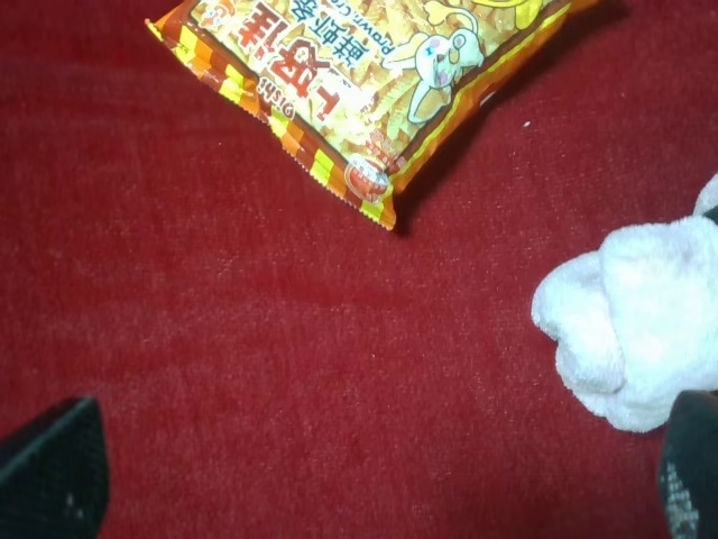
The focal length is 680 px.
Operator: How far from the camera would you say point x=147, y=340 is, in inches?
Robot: Approximately 14.8 in.
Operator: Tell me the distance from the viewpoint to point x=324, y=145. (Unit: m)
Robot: Roughly 0.345 m from the viewpoint.
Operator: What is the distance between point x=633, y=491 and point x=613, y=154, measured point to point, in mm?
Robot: Roughly 183 mm in a straight line.
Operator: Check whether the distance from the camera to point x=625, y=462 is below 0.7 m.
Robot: yes
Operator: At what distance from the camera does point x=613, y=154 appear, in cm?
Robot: It's about 38.4 cm away.
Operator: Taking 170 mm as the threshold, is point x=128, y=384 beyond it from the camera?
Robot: yes
